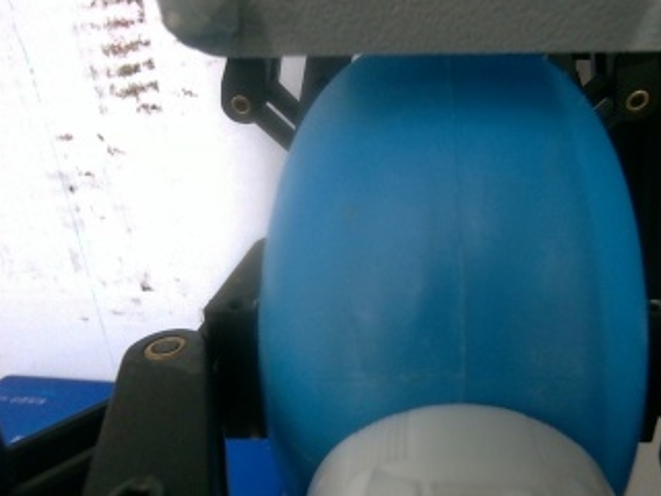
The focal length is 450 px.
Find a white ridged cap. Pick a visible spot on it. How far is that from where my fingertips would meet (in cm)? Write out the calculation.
Where the fingertips would meet: pixel (416, 278), depth ~ 11.4 cm
White ridged cap: pixel (457, 455), depth ~ 5.1 cm
Ahead = object depth - fingertip depth = 5.1 - 11.4 = -6.3 cm
Right of the fingertips ~ 0.0 cm
Down from the fingertips ~ 1.6 cm
Straight-line distance = sqrt(ahead**2 + right**2 + down**2) = sqrt((-6.3)**2 + 0.0**2 + 1.6**2) = 6.5 cm
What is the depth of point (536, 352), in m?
0.063
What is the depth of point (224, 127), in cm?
25.7
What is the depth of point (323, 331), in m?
0.066
